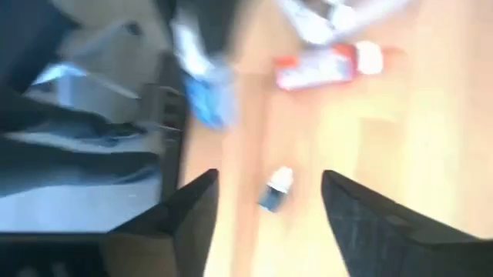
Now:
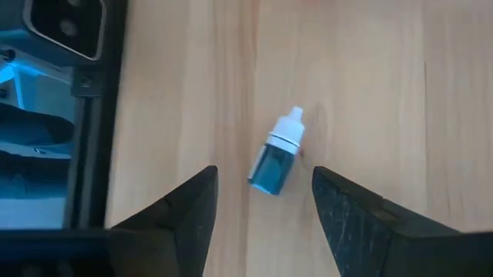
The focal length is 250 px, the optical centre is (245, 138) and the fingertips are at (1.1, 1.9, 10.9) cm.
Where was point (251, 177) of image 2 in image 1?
[260, 203]
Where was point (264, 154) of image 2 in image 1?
[267, 191]
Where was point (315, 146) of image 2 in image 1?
[298, 190]
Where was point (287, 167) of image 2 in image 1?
[281, 199]
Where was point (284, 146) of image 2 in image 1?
[279, 189]
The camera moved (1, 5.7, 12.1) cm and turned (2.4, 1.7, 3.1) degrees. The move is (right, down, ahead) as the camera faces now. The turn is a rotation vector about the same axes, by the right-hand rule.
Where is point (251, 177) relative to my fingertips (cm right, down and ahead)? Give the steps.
Same point in image 1: (260, 203)
Lens distortion: small
Corrected for the turn = (260, 203) rotated by (-2.4, -1.7, -3.1) degrees = (257, 213)
Shift in y = 213 - 177 = 36 px
Pixels from centre = 213 - 138 = 75 px
Depth = (focal length × move down - pixels from centre × move ahead) / shift = (250 × 5.7 - 75 × 12.1) / 36 = (1425 - 907.5) / 36 = 517.5 / 36 = 14.4 cm
Right of the camera = (x - centre x) × depth / focal length = (251 - 245) × 14.4 / 250 = 0.3 cm
Down from the camera = (y - centre y) × depth / focal length = (177 - 138) × 14.4 / 250 = 2.2 cm
From the fingertips = (right, down, depth) - fingertips = (0.3, 2.2, 14.4) - (1.1, 1.9, 10.9) = (-0.8, 0.3, 3.5) cm
Would closing now pinch that exact spot? no
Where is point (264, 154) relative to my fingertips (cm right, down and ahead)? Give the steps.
Same point in image 1: (267, 191)
Lens distortion: small
Corrected for the turn = (267, 191) rotated by (-2.4, -1.7, -3.1) degrees = (263, 201)
Shift in y = 201 - 154 = 47 px
Pixels from centre = 201 - 138 = 63 px
Depth = (focal length × move down - pixels from centre × move ahead) / shift = (250 × 5.7 - 63 × 12.1) / 47 = (1425 - 762.3) / 47 = 662.7 / 47 = 14.1 cm
Right of the camera = (x - centre x) × depth / focal length = (264 - 245) × 14.1 / 250 = 1.1 cm
Down from the camera = (y - centre y) × depth / focal length = (154 - 138) × 14.1 / 250 = 0.9 cm
From the fingertips = (right, down, depth) - fingertips = (1.1, 0.9, 14.1) - (1.1, 1.9, 10.9) = (0.0, -1.0, 3.2) cm
Would closing now pinch that exact spot? no
